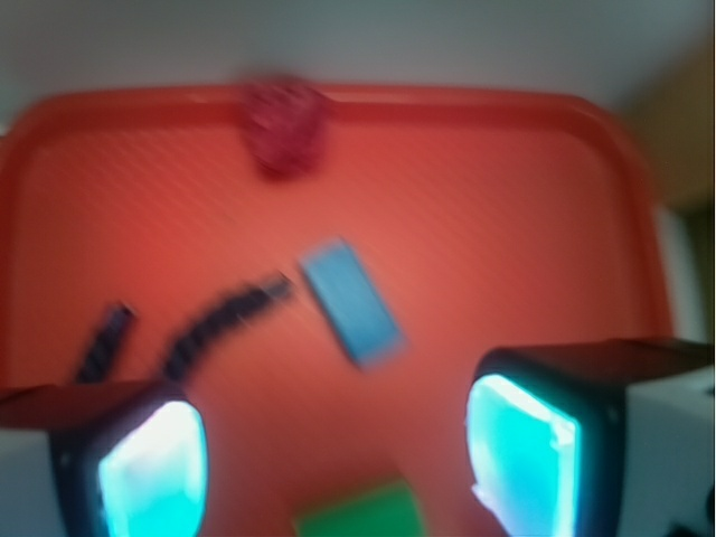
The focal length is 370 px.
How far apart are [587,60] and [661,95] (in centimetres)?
5.7

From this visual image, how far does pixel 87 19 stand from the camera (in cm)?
17.4

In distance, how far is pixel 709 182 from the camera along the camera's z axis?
0.193 metres

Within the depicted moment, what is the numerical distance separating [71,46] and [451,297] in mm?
258

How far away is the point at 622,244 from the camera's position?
0.228 metres

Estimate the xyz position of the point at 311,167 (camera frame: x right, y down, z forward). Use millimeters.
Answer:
(-17, -65, 223)

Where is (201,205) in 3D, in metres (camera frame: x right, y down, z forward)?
(-0.082, -0.041, 0.217)

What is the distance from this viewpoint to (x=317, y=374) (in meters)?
0.205

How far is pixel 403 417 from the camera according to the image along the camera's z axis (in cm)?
20.4

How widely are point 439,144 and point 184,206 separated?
0.529 ft

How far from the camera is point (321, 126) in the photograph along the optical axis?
0.701 feet

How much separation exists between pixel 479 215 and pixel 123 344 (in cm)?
22.1

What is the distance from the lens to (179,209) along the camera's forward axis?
0.216 meters

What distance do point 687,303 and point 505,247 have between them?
0.430 feet

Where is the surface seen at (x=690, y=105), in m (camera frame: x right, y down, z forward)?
(0.210, -0.101, 0.194)

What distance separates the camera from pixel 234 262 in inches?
8.36

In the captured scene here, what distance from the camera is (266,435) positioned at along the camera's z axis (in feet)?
0.649

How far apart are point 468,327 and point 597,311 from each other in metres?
0.086
